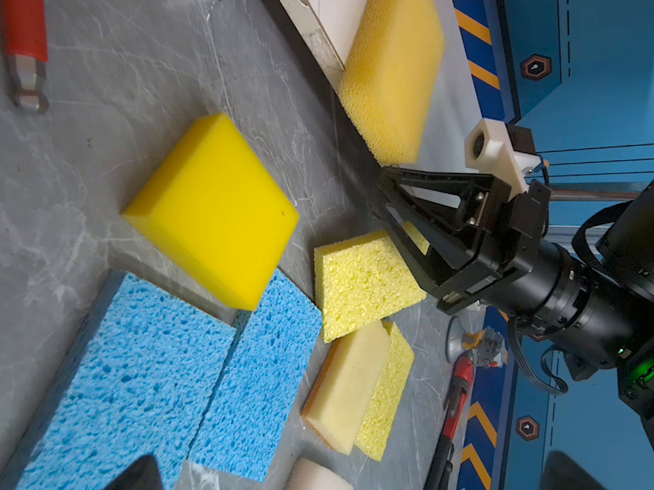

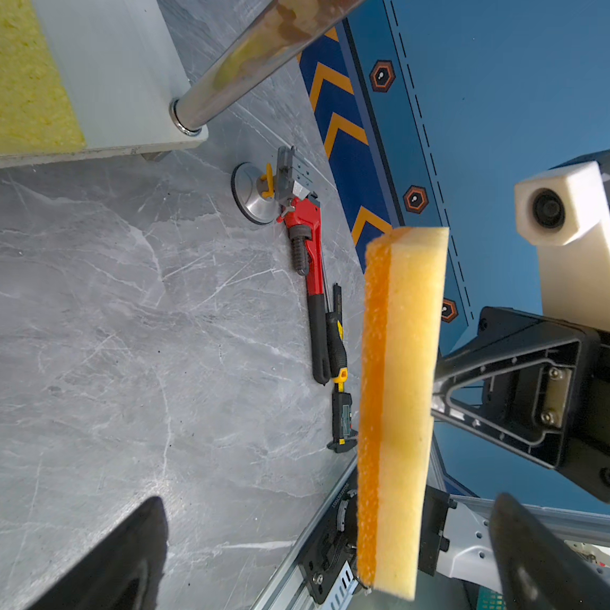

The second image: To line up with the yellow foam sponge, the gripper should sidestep right.
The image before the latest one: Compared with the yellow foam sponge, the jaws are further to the right in the image.
